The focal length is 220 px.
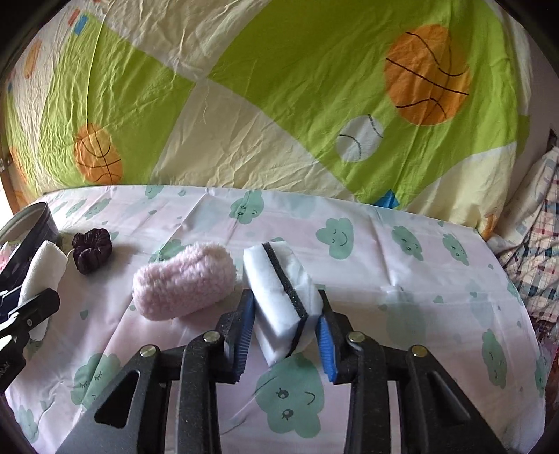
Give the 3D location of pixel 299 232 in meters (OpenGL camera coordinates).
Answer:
(0.020, 0.009, -0.244)

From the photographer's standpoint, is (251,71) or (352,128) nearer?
(251,71)

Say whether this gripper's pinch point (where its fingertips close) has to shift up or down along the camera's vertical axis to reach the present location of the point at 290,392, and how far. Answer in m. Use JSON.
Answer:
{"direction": "down", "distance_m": 0.063}

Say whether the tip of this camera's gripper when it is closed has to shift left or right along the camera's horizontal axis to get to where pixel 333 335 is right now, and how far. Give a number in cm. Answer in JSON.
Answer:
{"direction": "right", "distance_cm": 1.9}

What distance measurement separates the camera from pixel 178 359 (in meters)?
0.065

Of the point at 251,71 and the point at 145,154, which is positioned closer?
the point at 251,71

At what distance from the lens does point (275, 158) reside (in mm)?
285

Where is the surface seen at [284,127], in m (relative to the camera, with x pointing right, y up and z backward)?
(0.003, 0.149, -0.256)

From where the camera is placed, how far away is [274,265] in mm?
111

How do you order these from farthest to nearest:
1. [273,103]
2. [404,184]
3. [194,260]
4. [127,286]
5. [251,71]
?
[404,184], [273,103], [251,71], [127,286], [194,260]

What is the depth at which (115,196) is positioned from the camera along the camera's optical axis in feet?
1.004

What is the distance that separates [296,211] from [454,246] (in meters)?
0.241

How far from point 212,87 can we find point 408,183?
303mm

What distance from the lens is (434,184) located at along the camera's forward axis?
25.9 centimetres

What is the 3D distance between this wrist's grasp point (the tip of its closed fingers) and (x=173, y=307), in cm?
7.7

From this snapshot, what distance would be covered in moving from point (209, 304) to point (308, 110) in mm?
247

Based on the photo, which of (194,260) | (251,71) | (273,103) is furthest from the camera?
(273,103)

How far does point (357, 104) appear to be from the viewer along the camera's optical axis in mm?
216

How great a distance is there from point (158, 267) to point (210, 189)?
21.7 centimetres

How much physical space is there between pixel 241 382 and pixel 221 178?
28.6cm

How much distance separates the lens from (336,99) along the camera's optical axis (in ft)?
0.719

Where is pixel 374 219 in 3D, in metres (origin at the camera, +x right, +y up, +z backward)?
(0.124, 0.028, -0.270)

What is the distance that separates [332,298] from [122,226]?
28.4 centimetres

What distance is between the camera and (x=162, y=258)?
0.196 meters

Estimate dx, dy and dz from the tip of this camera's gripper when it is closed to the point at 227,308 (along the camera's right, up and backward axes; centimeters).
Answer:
(-4.5, -1.7, -3.2)

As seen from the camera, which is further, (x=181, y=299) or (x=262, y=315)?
(x=181, y=299)

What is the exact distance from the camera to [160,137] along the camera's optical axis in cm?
26.2
